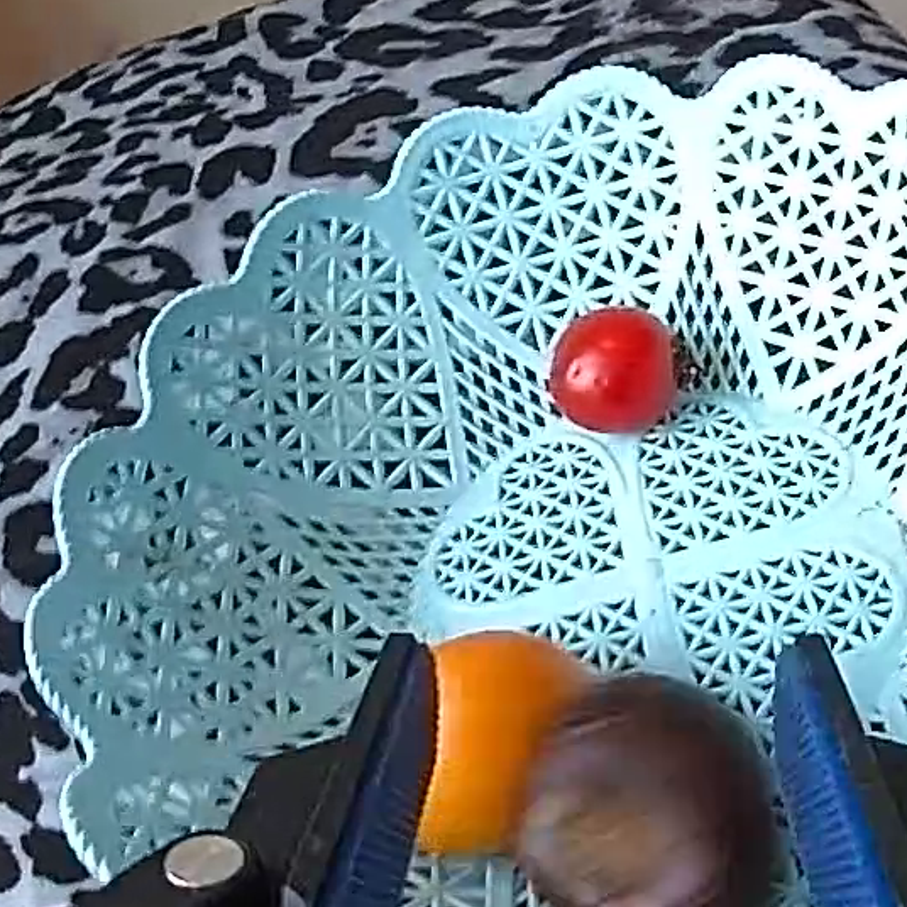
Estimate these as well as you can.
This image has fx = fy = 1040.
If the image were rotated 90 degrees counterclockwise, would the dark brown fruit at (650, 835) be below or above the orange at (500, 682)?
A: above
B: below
A
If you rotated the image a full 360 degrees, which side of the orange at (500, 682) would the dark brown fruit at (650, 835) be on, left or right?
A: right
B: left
A
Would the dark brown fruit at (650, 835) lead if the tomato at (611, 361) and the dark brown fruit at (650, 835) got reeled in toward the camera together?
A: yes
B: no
A
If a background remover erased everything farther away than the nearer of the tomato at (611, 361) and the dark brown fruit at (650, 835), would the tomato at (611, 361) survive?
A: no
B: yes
A
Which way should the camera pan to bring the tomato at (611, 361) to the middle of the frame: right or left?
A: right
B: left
A
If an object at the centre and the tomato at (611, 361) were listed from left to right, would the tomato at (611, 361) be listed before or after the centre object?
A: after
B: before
A
